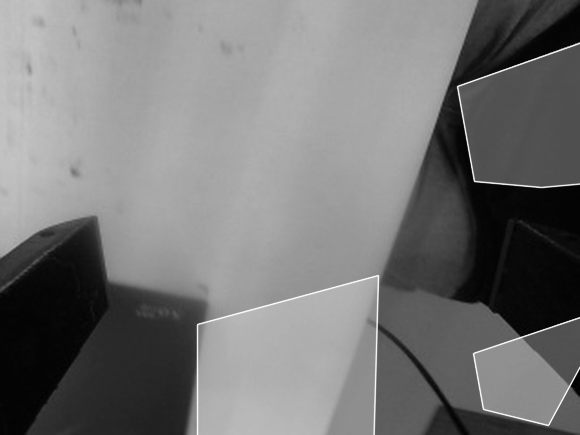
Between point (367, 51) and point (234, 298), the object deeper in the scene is point (234, 298).
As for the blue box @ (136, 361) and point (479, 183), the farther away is point (479, 183).
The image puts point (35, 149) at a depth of 277mm.
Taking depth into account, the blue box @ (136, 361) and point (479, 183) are 354mm apart.
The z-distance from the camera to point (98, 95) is 270mm.
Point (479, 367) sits 1258mm from the camera.
